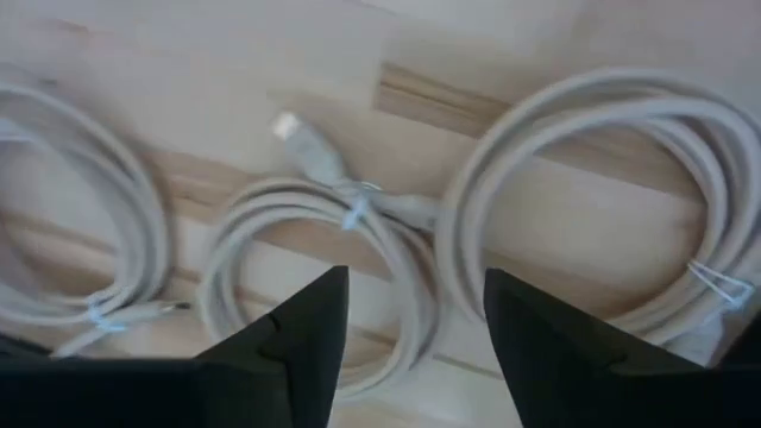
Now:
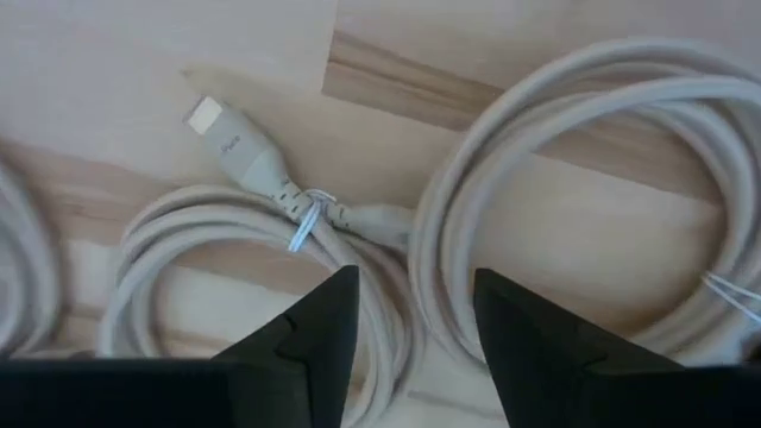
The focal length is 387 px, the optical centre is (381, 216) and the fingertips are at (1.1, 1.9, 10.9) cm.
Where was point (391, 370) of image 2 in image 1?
[419, 335]
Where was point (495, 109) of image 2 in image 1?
[503, 122]
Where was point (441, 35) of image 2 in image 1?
[466, 64]
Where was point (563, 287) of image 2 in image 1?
[566, 269]
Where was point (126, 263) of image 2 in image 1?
[218, 238]
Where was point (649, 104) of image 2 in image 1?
[630, 118]
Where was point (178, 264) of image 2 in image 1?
[257, 239]
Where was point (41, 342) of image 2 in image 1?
[154, 296]
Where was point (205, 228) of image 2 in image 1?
[278, 211]
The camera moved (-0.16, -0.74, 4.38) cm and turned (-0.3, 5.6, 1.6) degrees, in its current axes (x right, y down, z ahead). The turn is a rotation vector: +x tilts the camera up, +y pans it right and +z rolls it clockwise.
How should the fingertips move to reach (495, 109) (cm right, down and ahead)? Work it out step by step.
Match in image 1: (503, 122)
Lens distortion: small
Corrected for the turn = (503, 122) rotated by (0.3, -5.6, -1.6) degrees = (460, 119)
Disparity in x = 460 - 495 = -35 px
Pixels from centre = 460 - 381 = 79 px
Depth = (focal length · move right - pixels from centre · move ahead) / disparity = (387 · (-0.16) - 79 · 4.38) / (-35) = (-61.92 - 346.02) / (-35) = -407.94 / (-35) = 11.7 cm
Right of the camera = (x - centre x) · depth / focal length = (495 - 381) · 11.7 / 387 = 3.4 cm
Down from the camera = (y - centre y) · depth / focal length = (109 - 216) · 11.7 / 387 = -3.2 cm
From the fingertips = (right, down, depth) - fingertips = (3.4, -3.2, 11.7) - (1.1, 1.9, 10.9) = (2.3, -5.1, 0.8) cm
Would the fingertips close on that exact spot? no
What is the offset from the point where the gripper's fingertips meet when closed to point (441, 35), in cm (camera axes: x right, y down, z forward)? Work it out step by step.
Match in image 1: (466, 64)
Lens distortion: small
Corrected for the turn = (466, 64) rotated by (0.3, -5.6, -1.6) degrees = (423, 62)
Disparity in y = 62 - 35 = 27 px
Pixels from centre = 62 - 216 = -154 px
Depth = (focal length · move down - pixels from centre · move ahead) / disparity = (387 · (-0.74) - (-154) · 4.38) / 27 = (-286.38 - (-674.52)) / 27 = 388.14 / 27 = 14.4 cm
Right of the camera = (x - centre x) · depth / focal length = (441 - 381) · 14.4 / 387 = 2.2 cm
Down from the camera = (y - centre y) · depth / focal length = (35 - 216) · 14.4 / 387 = -6.7 cm
From the fingertips = (right, down, depth) - fingertips = (2.2, -6.7, 14.4) - (1.1, 1.9, 10.9) = (1.1, -8.6, 3.5) cm
Would the fingertips close on that exact spot? no
